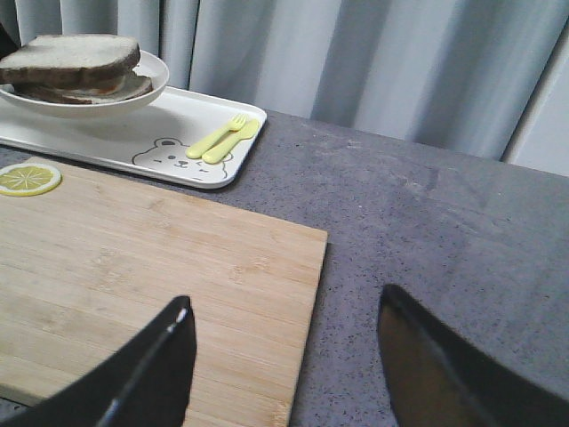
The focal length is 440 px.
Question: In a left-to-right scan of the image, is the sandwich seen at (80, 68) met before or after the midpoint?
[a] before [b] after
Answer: [a]

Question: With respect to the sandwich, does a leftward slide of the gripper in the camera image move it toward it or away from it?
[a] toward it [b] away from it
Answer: [a]

